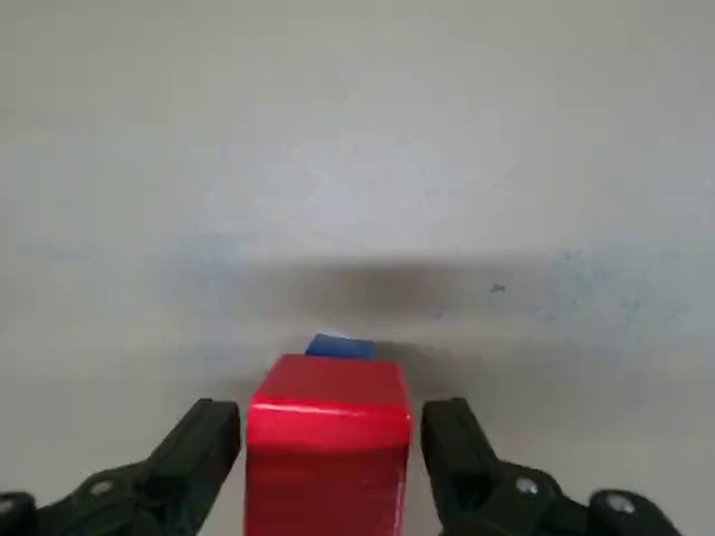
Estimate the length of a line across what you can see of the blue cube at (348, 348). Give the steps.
Physical size ≈ 3.3 cm
Endpoints: (309, 343), (374, 352)
Size in pixels = √((374 - 309)² + (352 - 343)²) = 66 px
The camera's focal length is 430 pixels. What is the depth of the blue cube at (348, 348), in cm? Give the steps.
Distance = focal length · physical size / size in pixels = 430 · 3.3 / 66 = 21.5 cm
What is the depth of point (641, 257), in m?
0.223
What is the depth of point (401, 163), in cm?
22.3
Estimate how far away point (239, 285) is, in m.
0.231
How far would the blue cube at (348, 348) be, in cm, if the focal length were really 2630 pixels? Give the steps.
Distance = focal length · physical size / size in pixels = 2630 · 3.3 / 66 = 131.5 cm
